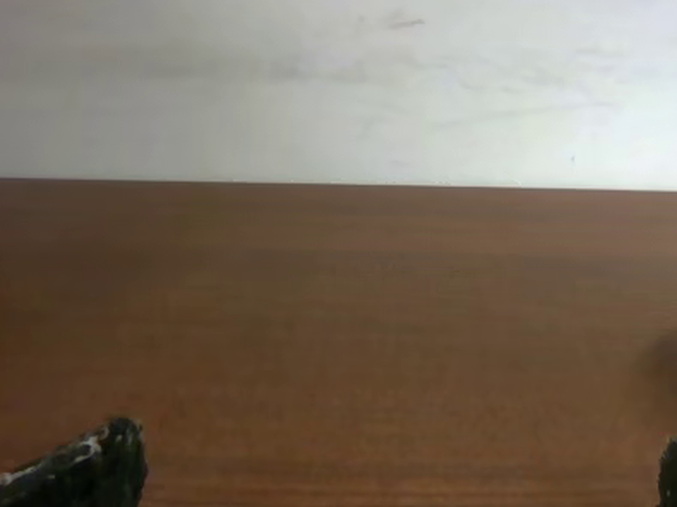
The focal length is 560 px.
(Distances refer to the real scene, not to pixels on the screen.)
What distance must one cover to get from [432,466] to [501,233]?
0.27m

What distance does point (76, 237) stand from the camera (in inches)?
21.80

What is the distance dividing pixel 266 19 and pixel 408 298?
0.33 m

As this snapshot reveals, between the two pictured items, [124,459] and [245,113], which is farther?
[245,113]

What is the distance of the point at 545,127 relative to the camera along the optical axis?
566 mm

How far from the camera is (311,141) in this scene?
0.62 meters

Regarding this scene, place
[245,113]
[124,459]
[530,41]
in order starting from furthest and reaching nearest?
[245,113]
[530,41]
[124,459]

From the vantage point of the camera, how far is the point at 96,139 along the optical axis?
2.185ft

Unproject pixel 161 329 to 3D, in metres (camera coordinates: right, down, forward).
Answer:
(-0.124, 0.055, 0.416)

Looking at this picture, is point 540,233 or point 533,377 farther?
point 540,233

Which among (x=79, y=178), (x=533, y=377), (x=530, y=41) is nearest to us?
(x=533, y=377)

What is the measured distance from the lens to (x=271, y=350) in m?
0.39

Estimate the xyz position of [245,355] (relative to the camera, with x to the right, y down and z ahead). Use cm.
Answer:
(-6.0, 6.8, 38.3)

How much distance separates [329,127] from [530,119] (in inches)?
8.42

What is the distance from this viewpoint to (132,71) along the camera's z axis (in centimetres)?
61.9

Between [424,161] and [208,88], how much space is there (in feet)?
0.80

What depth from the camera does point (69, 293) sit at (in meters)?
0.47

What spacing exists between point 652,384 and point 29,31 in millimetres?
664

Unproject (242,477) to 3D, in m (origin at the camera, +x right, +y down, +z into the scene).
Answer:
(-0.049, 0.117, 0.297)

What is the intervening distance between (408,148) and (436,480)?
0.40 m

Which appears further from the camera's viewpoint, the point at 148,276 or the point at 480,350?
the point at 148,276

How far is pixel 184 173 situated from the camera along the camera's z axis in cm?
66.8

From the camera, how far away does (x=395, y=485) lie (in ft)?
0.93
